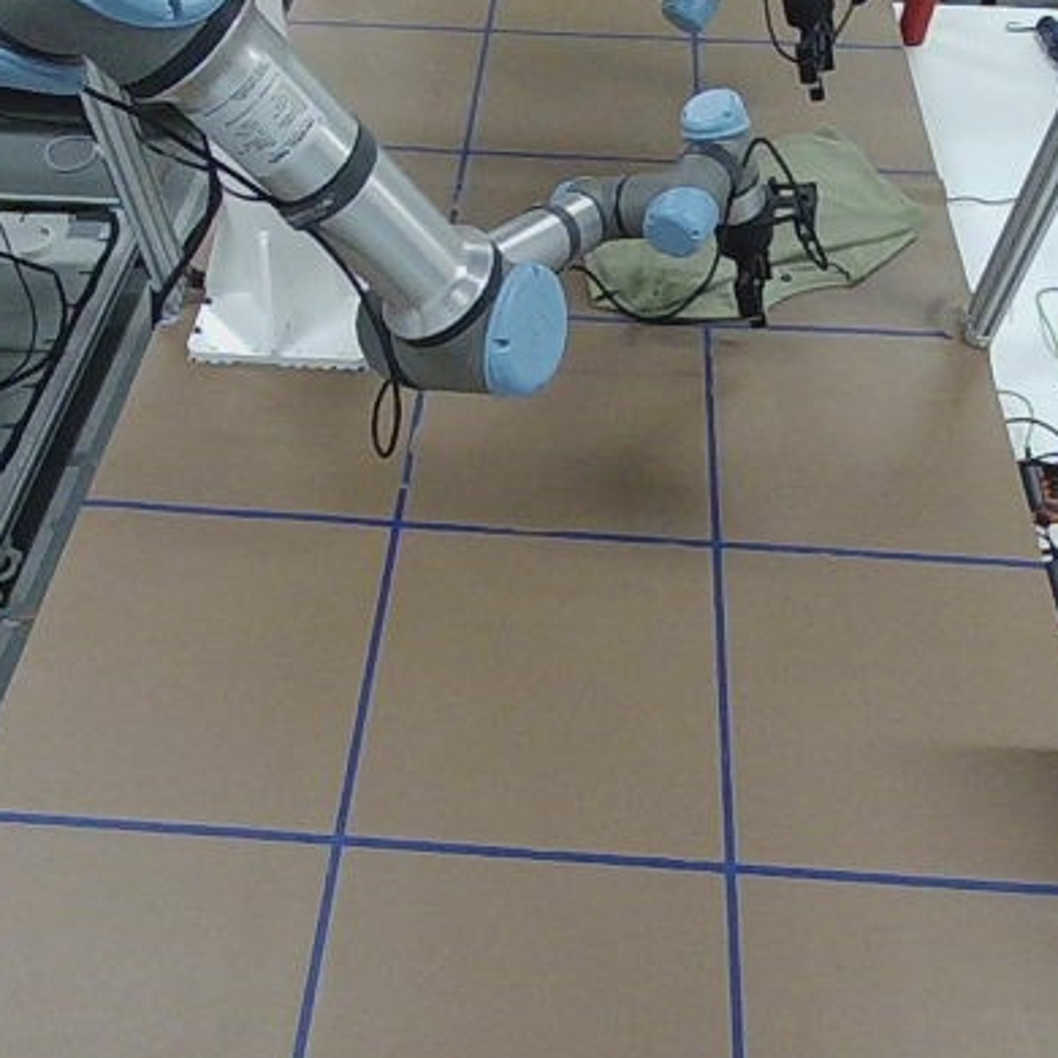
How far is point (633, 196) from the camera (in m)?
1.17
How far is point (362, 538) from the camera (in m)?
1.24
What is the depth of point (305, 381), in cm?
139.6
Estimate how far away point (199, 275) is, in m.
1.46
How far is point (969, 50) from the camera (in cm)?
211.0
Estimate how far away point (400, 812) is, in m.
1.04
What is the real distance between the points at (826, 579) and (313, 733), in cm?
62.8
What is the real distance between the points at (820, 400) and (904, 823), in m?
0.61
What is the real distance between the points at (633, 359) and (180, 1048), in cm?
100.3
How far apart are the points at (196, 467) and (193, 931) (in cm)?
59.5
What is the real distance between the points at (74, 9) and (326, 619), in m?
0.71
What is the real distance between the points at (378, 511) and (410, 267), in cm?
50.5
